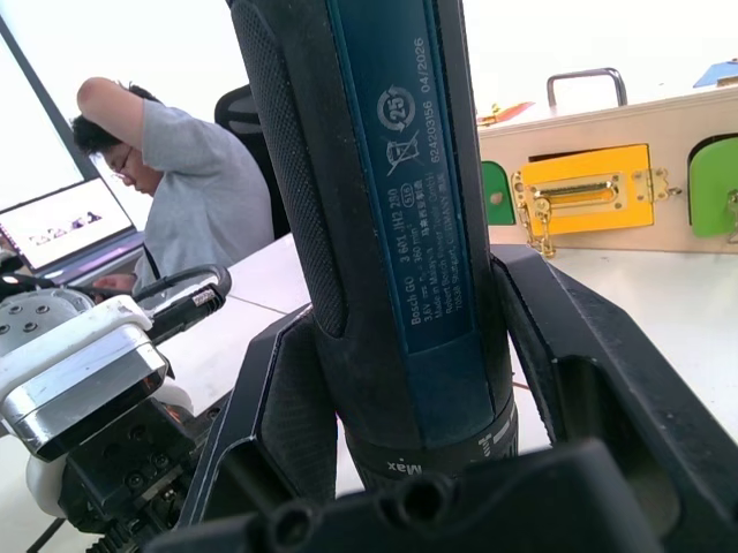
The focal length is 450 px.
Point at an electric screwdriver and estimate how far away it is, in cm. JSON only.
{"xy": [362, 83], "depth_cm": 6.0}
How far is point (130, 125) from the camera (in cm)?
89.3
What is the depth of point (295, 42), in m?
0.059
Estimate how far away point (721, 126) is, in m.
0.306
